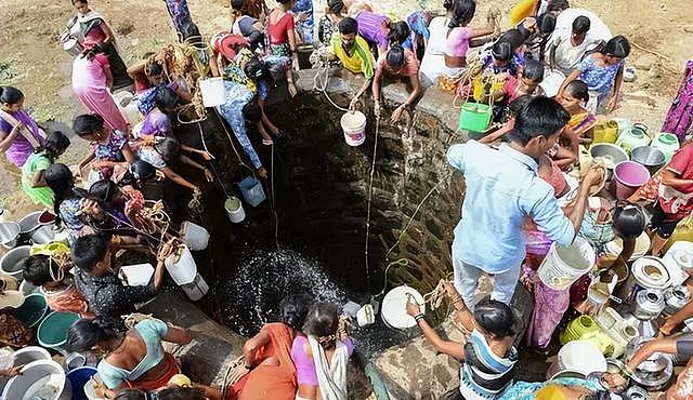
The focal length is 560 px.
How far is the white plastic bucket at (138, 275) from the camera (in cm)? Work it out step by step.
Opposite edges: (118, 275), (154, 271)
True size ≈ 26.0 cm
Size in pixels = √((154 - 118)² + (275 - 271)²) = 36 px
Depth = focal length × true size / size in pixels = 560 × 26.0 / 36 = 404.4 cm
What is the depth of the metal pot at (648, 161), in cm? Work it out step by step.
Opposite edges: (634, 148), (660, 168)
True size ≈ 29.8 cm
Size in pixels = √((660 - 634)² + (168 - 148)²) = 33 px
Depth = focal length × true size / size in pixels = 560 × 29.8 / 33 = 505.7 cm
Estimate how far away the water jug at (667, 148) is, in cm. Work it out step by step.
Opposite edges: (656, 133), (674, 154)
True size ≈ 25.1 cm
Size in pixels = √((674 - 656)² + (154 - 133)²) = 28 px
Depth = focal length × true size / size in pixels = 560 × 25.1 / 28 = 502.0 cm
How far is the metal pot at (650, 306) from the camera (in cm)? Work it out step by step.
Opposite edges: (631, 306), (665, 306)
True size ≈ 22.8 cm
Size in pixels = 665 - 631 = 34 px
Depth = focal length × true size / size in pixels = 560 × 22.8 / 34 = 375.5 cm
